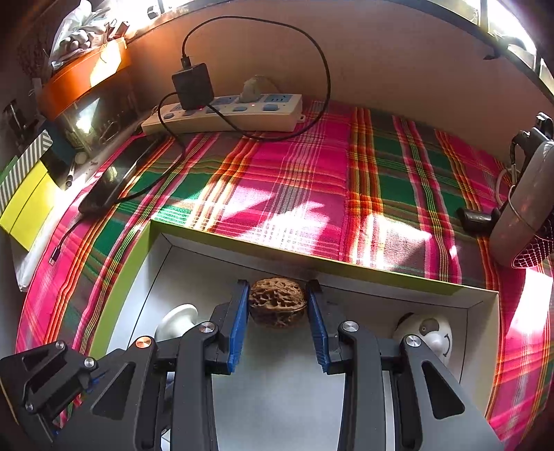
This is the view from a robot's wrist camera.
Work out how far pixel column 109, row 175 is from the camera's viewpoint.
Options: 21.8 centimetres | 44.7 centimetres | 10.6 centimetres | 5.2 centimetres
21.8 centimetres

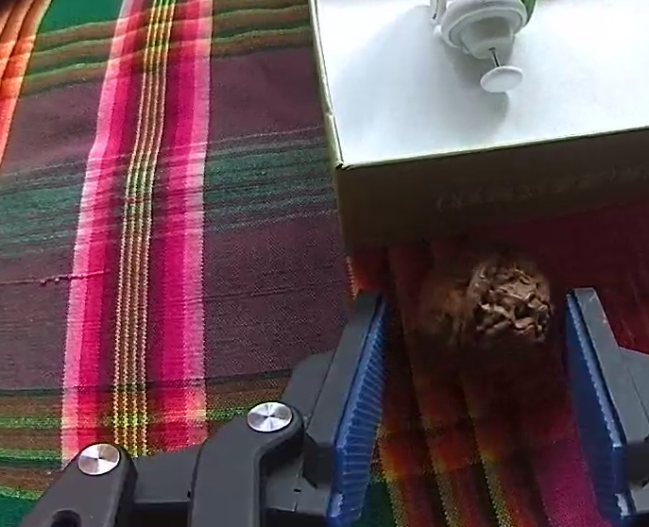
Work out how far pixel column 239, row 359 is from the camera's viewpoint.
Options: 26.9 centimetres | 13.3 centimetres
13.3 centimetres

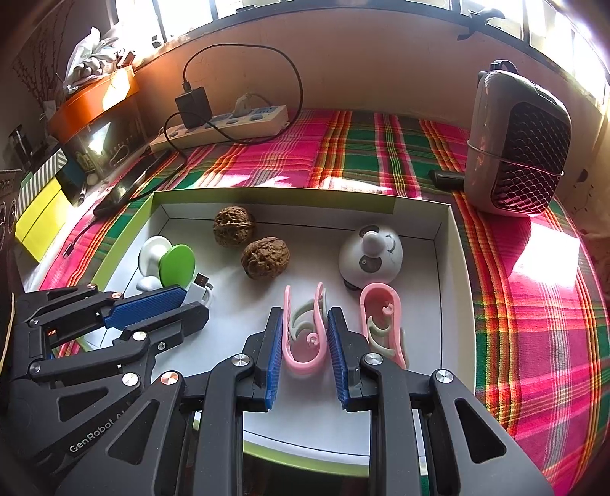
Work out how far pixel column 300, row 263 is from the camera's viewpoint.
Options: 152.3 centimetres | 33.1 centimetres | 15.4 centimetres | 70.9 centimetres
15.4 centimetres

